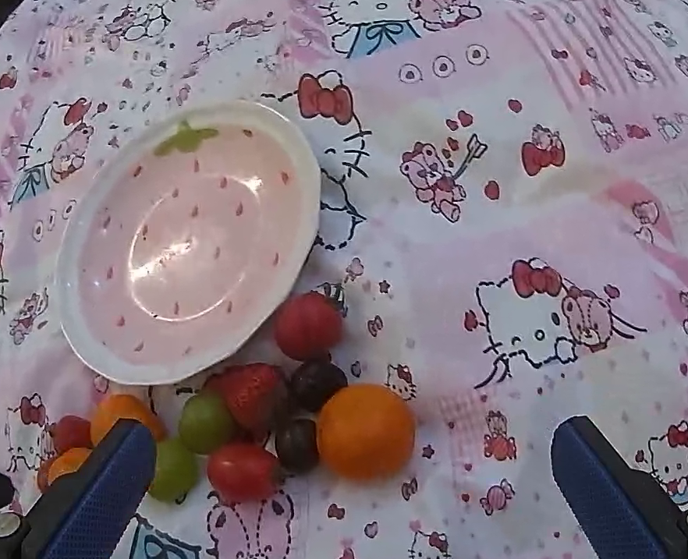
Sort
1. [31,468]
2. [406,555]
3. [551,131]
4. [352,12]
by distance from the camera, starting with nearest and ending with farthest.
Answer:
[406,555], [551,131], [31,468], [352,12]

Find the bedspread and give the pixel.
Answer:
(607, 203)

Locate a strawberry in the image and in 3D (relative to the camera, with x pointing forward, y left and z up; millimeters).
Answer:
[253,390], at (218, 42, -51)

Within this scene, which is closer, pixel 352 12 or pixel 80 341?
pixel 80 341

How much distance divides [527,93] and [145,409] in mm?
277

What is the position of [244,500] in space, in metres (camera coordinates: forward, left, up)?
(0.202, 0.046, -0.101)

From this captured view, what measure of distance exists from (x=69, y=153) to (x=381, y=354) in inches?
12.54

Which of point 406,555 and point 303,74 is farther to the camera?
point 303,74

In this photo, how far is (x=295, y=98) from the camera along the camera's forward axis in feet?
1.01

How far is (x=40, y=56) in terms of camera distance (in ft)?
1.46

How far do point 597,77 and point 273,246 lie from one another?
0.22 metres

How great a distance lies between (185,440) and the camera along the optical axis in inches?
8.84

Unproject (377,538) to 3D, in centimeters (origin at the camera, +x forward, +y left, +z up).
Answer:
(18.2, -1.4, -10.9)

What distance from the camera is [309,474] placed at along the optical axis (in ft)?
0.70

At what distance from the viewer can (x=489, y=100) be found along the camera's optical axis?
0.842 feet

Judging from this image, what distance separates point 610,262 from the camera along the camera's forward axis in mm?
200

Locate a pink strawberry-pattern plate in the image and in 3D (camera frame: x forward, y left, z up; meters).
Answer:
(296,148), at (0.283, 0.029, 0.079)

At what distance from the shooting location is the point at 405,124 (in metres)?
0.27

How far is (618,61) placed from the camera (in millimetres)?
230

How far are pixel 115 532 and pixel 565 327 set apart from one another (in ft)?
0.61
